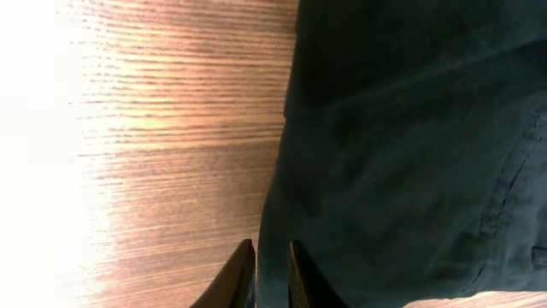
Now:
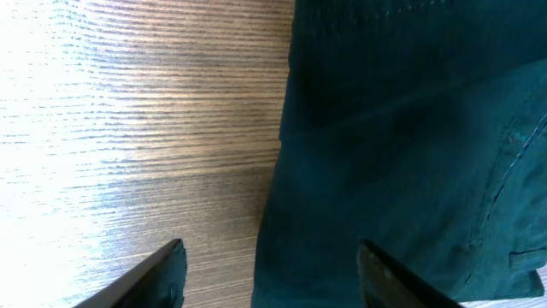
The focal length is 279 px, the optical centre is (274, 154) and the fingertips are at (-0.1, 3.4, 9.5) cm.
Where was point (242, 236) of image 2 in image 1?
[251, 213]
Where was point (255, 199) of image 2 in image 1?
[267, 175]
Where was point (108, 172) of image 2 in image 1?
[116, 140]
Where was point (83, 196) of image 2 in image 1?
[89, 165]
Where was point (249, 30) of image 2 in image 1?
out of view
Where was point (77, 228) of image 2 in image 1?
[83, 199]
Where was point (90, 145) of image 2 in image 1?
[96, 110]
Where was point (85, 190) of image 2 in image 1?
[91, 159]
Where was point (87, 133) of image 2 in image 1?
[94, 97]
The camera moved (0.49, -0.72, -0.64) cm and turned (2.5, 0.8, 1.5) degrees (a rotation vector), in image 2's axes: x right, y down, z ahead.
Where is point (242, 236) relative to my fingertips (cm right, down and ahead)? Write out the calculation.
In image 1: (251, 213)
Lens distortion: small
With the camera's turn undone = (251, 213) rotated by (-2.5, -0.8, -1.5) degrees = (249, 227)
Parallax in y = 227 - 236 = -9 px, too small to triangulate
Depth by eye: about 16.4 cm
Right of the camera = (x - centre x) * depth / focal length = (242 - 274) * 16.4 / 279 = -1.9 cm
Down from the camera = (y - centre y) * depth / focal length = (236 - 154) * 16.4 / 279 = 4.8 cm
From the fingertips = (right, down, depth) - fingertips = (-1.9, 4.8, 16.4) - (-0.1, 3.4, 9.5) = (-1.8, 1.4, 6.9) cm
Between the fingers? no
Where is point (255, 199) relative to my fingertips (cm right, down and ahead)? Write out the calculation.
In image 1: (267, 175)
Lens distortion: small
With the camera's turn undone = (267, 175) rotated by (-2.5, -0.8, -1.5) degrees = (264, 188)
Parallax in y = 188 - 199 = -11 px
Pixels from centre = 188 - 154 = 34 px
Depth = (focal length * move down - pixels from centre * move ahead) / parallax = (279 * (-0.72) - 34 * (-0.64)) / (-11) = (-200.88 - (-21.76)) / (-11) = -179.12 / (-11) = 16.3 cm
Right of the camera = (x - centre x) * depth / focal length = (255 - 274) * 16.3 / 279 = -1.1 cm
Down from the camera = (y - centre y) * depth / focal length = (199 - 154) * 16.3 / 279 = 2.6 cm
From the fingertips = (right, down, depth) - fingertips = (-1.1, 2.6, 16.3) - (-0.1, 3.4, 9.5) = (-1.0, -0.8, 6.8) cm
Between the fingers? no
